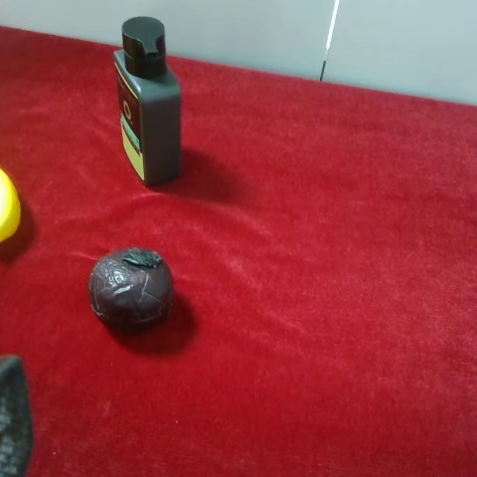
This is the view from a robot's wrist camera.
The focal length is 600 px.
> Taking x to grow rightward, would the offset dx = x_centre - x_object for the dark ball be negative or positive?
positive
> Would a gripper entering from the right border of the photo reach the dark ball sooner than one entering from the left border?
no
